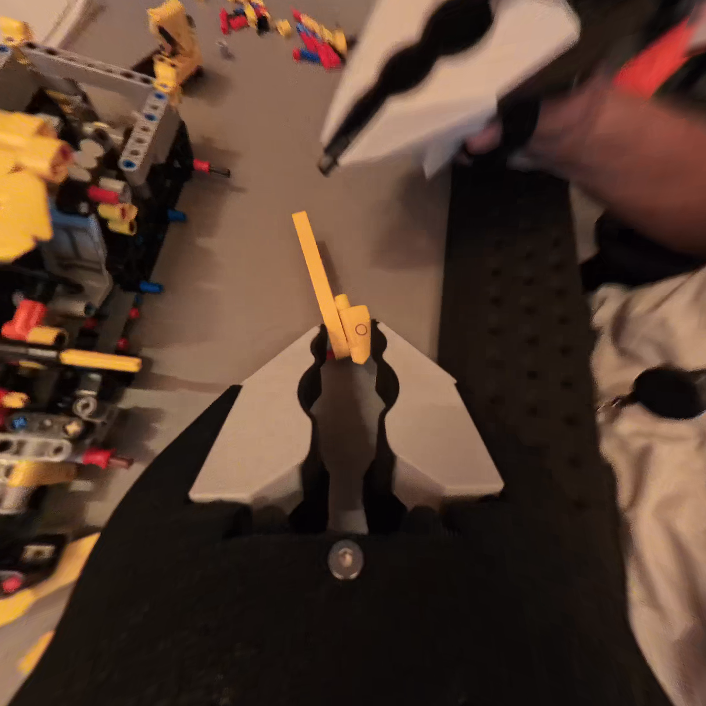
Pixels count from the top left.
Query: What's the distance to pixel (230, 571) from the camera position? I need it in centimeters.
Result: roughly 4.8 cm
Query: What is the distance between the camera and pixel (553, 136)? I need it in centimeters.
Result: roughly 17.3 cm
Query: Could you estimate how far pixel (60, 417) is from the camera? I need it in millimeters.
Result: roughly 107 mm
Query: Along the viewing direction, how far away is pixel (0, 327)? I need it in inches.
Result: roughly 4.4 in
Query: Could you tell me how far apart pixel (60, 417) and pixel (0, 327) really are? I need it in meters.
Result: roughly 0.044 m
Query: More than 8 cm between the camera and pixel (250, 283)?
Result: yes
